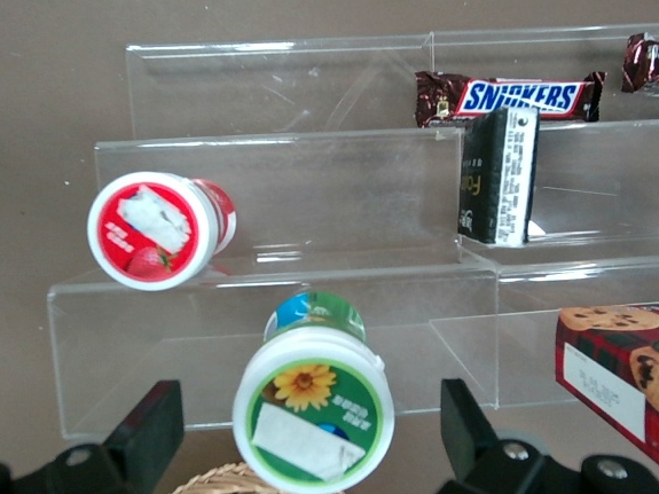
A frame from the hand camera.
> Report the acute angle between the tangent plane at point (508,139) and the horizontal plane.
5 deg
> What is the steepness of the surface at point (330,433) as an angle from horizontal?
5 deg
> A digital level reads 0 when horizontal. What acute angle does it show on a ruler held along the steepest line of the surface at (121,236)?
2 deg
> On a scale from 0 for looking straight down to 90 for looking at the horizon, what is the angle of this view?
7 deg
